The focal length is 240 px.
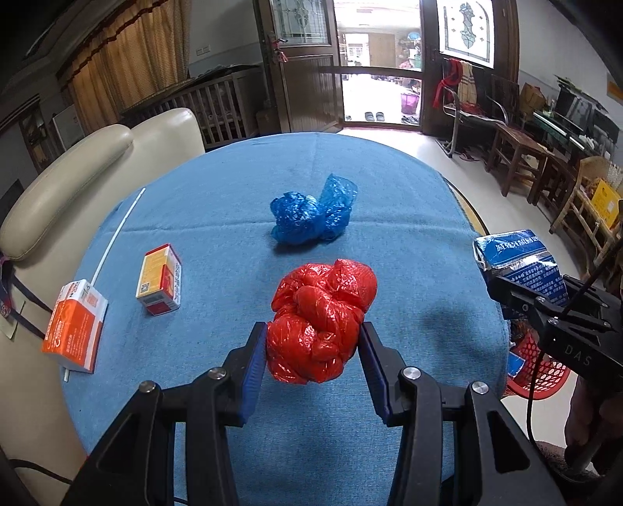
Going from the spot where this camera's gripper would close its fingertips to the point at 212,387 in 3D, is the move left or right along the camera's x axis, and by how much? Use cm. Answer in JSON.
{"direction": "left", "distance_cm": 3.2}

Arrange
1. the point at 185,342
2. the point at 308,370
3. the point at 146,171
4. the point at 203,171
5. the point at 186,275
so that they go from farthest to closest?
1. the point at 146,171
2. the point at 203,171
3. the point at 186,275
4. the point at 185,342
5. the point at 308,370

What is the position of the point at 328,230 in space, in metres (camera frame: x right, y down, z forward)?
(0.023, -0.049, 0.313)

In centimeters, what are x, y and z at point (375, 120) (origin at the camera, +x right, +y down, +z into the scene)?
(79.3, -181.4, 245.3)

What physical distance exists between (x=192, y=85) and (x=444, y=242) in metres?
2.268

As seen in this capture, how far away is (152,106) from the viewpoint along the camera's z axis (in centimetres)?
150.5

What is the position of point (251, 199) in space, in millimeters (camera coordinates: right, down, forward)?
(-111, -128, 424)

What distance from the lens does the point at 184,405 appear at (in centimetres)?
6.1

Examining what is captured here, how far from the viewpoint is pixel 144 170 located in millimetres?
591

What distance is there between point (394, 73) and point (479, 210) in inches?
67.98

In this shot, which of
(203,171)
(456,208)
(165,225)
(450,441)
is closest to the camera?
(450,441)

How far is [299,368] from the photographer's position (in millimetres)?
104

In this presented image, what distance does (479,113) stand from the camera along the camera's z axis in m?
1.453

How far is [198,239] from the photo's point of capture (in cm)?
36.6

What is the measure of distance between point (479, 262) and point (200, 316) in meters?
0.299

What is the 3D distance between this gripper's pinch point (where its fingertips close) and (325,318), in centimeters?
2.7

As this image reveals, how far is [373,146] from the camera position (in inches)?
21.15

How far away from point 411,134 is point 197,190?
252.7cm

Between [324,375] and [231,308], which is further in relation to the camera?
[231,308]

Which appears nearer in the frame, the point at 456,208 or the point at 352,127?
the point at 456,208

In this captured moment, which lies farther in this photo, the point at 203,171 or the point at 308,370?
the point at 203,171

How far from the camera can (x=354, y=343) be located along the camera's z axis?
0.109 metres

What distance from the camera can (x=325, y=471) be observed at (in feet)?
0.496

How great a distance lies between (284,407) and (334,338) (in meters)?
0.140

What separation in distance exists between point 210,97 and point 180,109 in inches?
45.84

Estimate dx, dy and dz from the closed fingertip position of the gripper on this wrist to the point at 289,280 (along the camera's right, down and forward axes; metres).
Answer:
(-0.012, -0.027, 0.002)

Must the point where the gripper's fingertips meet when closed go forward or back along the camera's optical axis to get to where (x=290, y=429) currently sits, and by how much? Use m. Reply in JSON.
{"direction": "forward", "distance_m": 0.050}
